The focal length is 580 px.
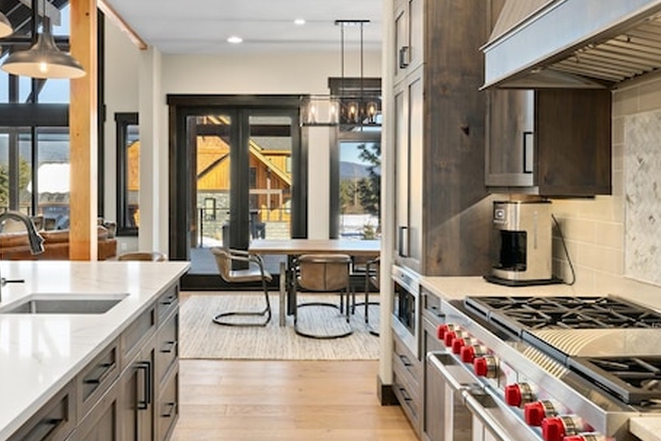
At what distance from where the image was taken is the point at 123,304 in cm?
216

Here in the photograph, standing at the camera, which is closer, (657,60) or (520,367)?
(520,367)

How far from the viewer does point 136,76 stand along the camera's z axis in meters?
9.22

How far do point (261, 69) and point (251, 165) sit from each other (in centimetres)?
127

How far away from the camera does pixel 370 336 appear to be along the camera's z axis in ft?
17.6

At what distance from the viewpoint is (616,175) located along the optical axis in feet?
7.70

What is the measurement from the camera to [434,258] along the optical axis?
2.90m

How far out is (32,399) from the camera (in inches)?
44.8

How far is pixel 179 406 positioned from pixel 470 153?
2226 millimetres

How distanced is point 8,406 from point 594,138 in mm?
2211

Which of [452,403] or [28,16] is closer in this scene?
[452,403]

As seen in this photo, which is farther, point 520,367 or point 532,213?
point 532,213

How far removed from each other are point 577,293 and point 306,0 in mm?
3857

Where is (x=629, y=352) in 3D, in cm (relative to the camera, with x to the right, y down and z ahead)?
(73, 33, 149)

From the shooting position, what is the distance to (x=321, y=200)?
761cm

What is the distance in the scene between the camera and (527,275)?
2.63 metres

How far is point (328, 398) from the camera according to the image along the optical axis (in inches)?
150

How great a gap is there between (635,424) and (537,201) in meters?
1.80

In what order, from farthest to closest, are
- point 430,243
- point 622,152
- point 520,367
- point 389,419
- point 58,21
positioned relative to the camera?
point 58,21 → point 389,419 → point 430,243 → point 622,152 → point 520,367

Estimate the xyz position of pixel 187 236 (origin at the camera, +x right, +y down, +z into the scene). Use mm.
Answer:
(-1911, 212, 7621)

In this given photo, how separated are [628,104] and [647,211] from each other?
44 cm

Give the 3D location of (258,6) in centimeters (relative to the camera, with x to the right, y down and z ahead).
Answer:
(-69, -204, 546)

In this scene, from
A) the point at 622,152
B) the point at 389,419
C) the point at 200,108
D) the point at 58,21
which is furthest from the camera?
the point at 58,21
